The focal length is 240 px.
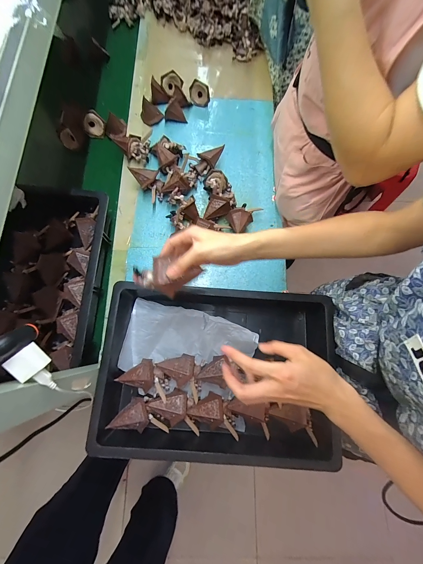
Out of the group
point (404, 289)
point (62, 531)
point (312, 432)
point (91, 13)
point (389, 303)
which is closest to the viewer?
point (404, 289)

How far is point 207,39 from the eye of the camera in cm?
72.1

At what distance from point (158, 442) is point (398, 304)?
1.455 feet

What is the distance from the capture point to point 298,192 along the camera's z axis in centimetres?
50.9

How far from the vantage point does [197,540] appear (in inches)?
40.37

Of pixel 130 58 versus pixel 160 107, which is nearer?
pixel 160 107

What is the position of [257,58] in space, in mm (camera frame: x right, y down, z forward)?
(142, -685, 726)

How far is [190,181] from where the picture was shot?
2.018ft

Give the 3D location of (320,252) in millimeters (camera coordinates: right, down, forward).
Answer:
(162, -44, 350)

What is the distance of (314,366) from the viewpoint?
303 mm

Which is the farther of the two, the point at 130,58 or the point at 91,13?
the point at 91,13

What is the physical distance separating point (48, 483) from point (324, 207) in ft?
5.601

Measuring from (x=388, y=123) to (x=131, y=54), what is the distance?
0.904m

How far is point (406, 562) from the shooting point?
94.1cm

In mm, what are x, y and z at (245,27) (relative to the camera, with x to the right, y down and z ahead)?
(103, -778, 724)

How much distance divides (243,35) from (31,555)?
152.3cm

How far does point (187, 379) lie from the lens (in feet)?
1.538

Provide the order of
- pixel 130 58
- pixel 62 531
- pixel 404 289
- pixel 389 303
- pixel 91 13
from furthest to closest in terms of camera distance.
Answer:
1. pixel 91 13
2. pixel 130 58
3. pixel 62 531
4. pixel 389 303
5. pixel 404 289

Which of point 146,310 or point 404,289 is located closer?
point 404,289

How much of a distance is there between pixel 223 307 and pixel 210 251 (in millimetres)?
262

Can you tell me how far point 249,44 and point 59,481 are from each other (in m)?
1.978

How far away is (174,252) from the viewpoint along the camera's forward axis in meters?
0.366

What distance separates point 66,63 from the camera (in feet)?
2.309
